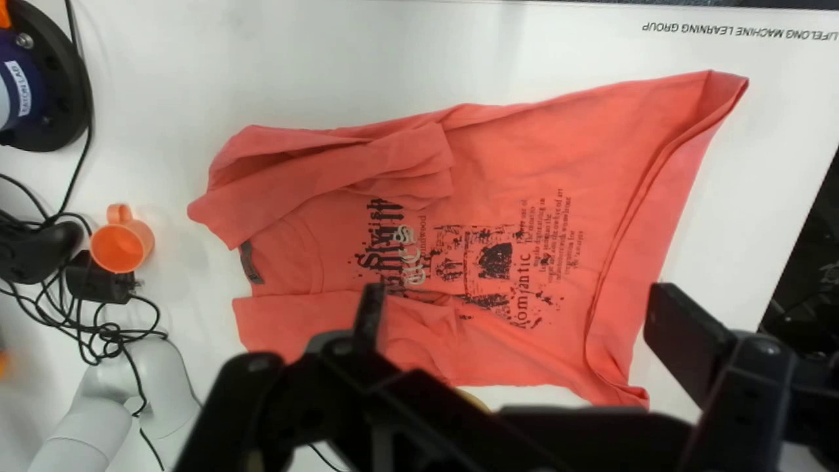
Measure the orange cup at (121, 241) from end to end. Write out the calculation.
True size: about 6.4 cm
Edges: (106, 270), (134, 219)
Size in the image = sqrt((134 - 106)^2 + (270 - 219)^2) = 58 px
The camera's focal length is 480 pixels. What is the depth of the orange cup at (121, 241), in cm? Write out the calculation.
Distance from the camera = focal length * true size / size in the image = 480 * 6.4 / 58 = 53.0 cm
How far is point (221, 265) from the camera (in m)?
0.586
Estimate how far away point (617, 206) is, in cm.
49.4
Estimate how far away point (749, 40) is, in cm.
41.4
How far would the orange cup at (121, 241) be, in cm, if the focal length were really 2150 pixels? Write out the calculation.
Distance from the camera = focal length * true size / size in the image = 2150 * 6.4 / 58 = 237.2 cm
